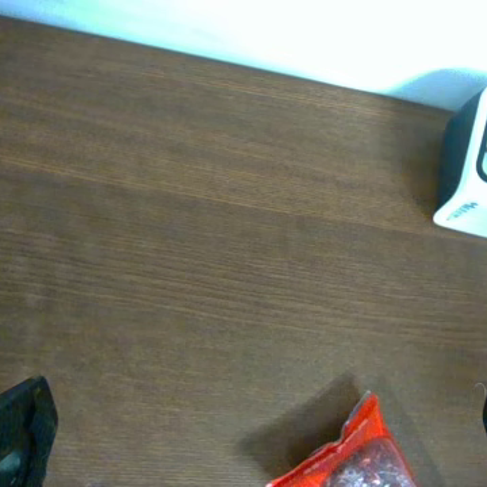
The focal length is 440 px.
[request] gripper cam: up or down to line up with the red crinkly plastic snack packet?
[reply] Down.
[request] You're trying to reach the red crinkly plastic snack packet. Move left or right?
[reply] Right.
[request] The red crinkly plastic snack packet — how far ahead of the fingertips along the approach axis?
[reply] 15.4 cm.
